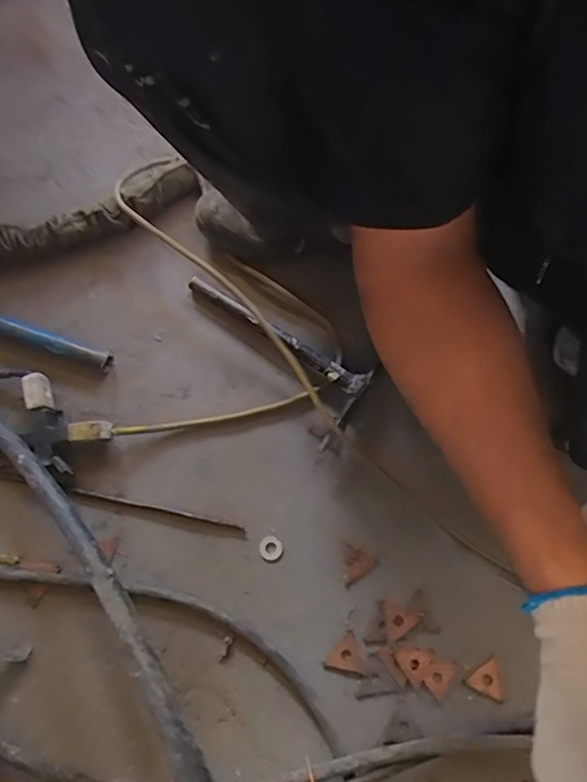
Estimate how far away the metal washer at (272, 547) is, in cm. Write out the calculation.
Opposite edges: (271, 535), (271, 562)
Real size parallel to the image plane ≈ 2.9 cm
Size in pixels = 562 - 535 = 27 px
Focal length ≈ 540 px
Depth = focal length · real size / size in pixels = 540 · 2.9 / 27 = 58.0 cm
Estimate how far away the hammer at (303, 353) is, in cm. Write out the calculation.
Opposite edges: (188, 286), (369, 384)
Real size parallel to the image plane ≈ 23.2 cm
Size in pixels = √((369 - 188)² + (384 - 286)²) = 206 px
Depth = focal length · real size / size in pixels = 540 · 23.2 / 206 = 60.8 cm
